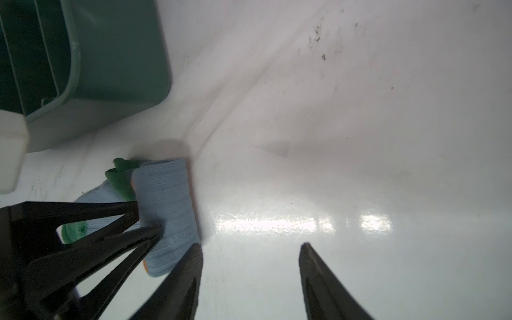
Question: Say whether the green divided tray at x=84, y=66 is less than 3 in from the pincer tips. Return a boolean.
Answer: false

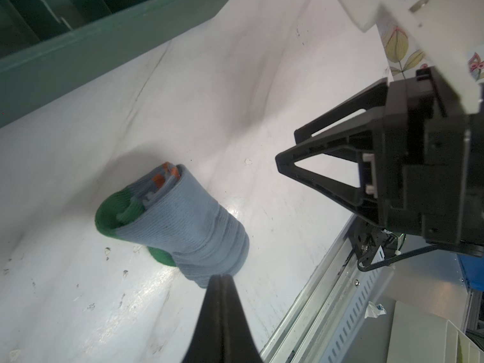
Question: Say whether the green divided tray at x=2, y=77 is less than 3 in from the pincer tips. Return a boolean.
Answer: false

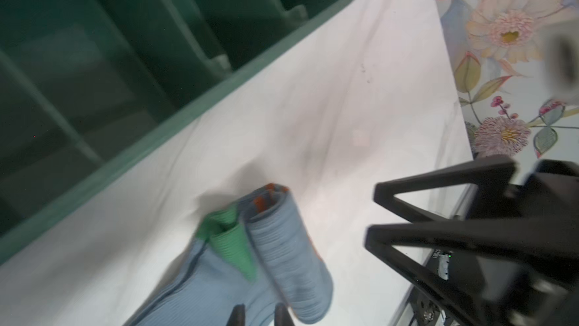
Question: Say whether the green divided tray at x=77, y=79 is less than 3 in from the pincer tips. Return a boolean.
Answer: false

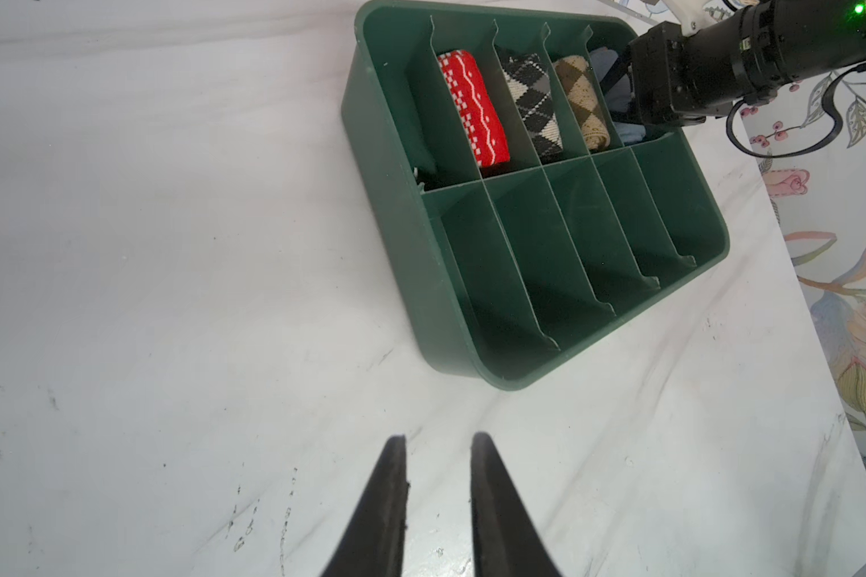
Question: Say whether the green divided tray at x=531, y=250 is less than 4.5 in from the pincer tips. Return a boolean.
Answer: false

